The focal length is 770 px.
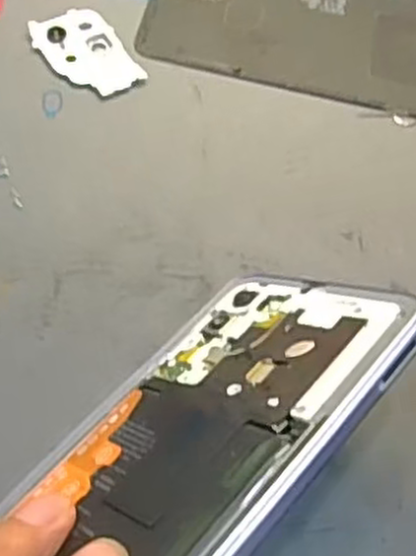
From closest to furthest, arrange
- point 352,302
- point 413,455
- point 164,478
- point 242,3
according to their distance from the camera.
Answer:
point 164,478 → point 352,302 → point 413,455 → point 242,3

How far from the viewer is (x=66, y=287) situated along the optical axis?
9.77 inches

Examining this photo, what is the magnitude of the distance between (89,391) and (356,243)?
108 mm

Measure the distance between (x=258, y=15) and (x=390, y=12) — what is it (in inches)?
2.27

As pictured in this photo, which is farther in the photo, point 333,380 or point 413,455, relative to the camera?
point 413,455

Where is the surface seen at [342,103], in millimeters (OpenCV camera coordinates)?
(52, -68, 306)

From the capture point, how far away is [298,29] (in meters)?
0.324

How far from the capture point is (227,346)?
0.224 meters

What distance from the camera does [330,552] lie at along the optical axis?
0.705 ft

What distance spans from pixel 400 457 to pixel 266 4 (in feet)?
0.650

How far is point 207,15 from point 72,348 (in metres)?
0.162

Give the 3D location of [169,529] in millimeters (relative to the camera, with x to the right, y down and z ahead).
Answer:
(-9, 56, 170)

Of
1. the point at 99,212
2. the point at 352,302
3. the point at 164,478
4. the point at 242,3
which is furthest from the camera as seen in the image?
the point at 242,3

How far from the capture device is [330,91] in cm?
30.8

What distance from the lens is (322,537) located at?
21.7cm

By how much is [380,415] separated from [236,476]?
0.255 ft

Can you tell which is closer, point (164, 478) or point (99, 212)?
point (164, 478)

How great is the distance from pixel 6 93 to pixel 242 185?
0.096 meters

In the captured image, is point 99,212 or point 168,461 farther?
point 99,212

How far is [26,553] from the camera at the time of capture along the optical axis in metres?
0.170

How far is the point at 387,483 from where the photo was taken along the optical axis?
0.228 metres

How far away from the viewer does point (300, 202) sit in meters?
0.279

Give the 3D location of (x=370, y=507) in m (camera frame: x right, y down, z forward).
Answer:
(0.047, 0.066, 0.223)
